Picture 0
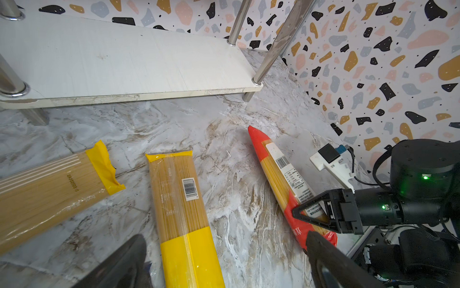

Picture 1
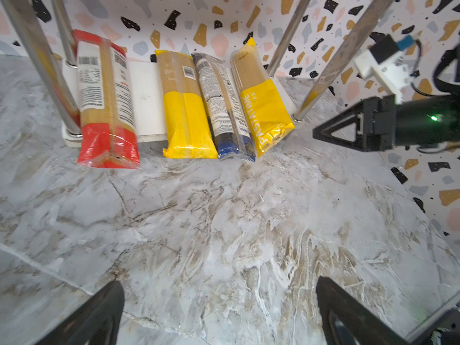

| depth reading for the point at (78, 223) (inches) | 11.1 |
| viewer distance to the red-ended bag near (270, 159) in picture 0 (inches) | 14.1 |
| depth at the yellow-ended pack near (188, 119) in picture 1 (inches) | 13.3 |
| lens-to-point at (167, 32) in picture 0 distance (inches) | 16.1 |
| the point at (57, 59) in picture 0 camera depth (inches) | 10.4 |
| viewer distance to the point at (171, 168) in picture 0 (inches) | 11.6 |
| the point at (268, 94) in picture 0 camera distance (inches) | 22.6 |
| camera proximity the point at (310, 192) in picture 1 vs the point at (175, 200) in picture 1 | point at (175, 200) in picture 1 |
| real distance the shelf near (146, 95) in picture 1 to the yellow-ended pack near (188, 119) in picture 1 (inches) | 4.5 |
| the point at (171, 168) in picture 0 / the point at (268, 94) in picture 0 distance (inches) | 17.1 |
